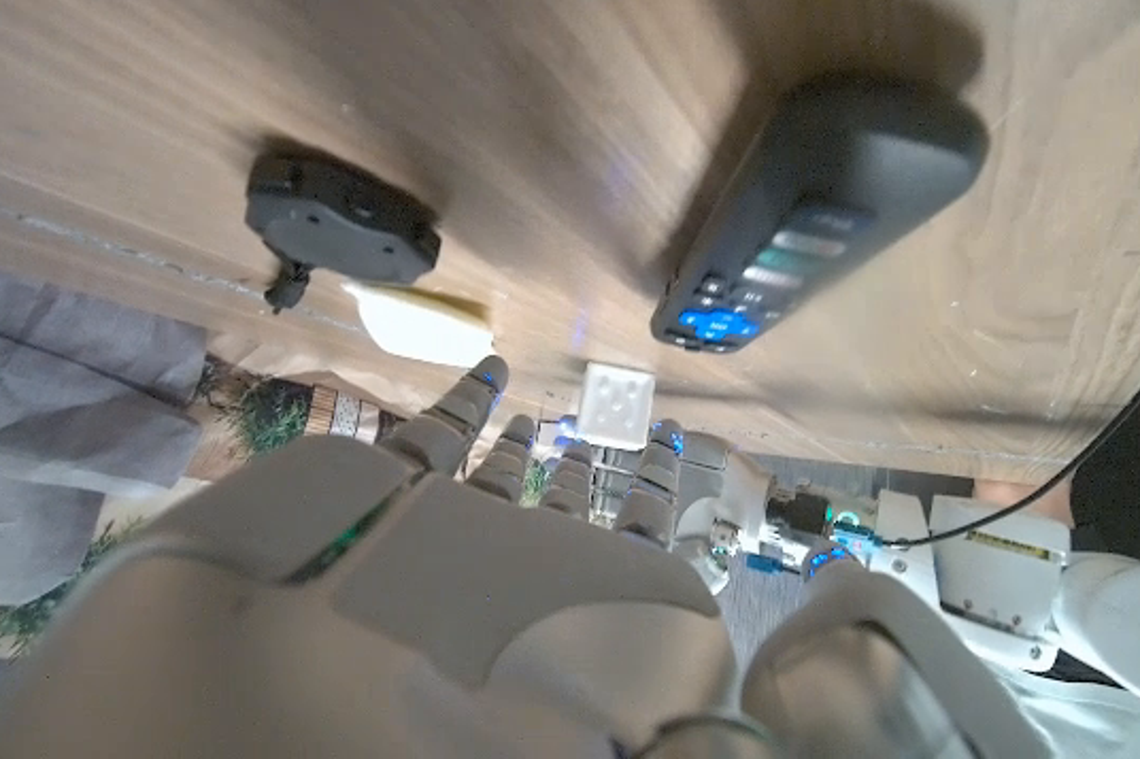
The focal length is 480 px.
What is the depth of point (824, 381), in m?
0.30
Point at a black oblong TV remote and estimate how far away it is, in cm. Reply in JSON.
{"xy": [864, 156], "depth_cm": 8.7}
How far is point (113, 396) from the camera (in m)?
0.49
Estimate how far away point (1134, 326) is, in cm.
16.9
